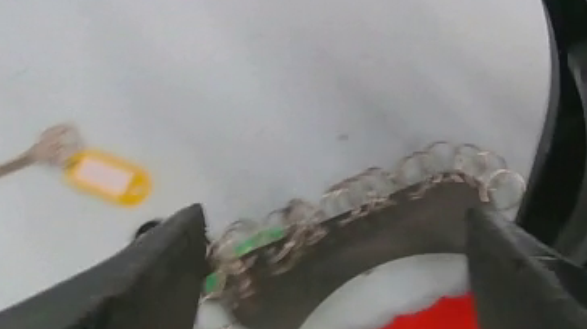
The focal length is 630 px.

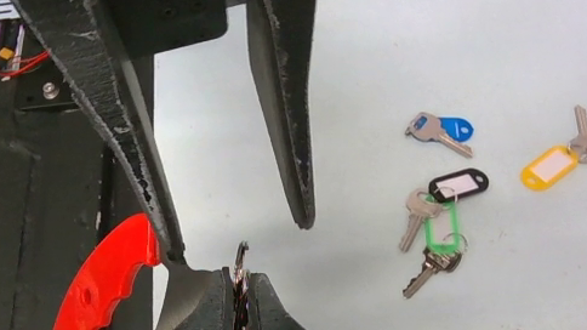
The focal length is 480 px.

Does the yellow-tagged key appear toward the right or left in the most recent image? Right.
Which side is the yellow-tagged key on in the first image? Left.
